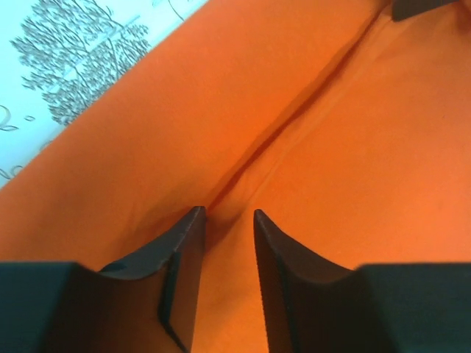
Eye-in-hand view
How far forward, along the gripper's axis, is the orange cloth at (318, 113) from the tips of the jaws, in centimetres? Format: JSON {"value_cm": 6.1}
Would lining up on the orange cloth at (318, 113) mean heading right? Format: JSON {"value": true}
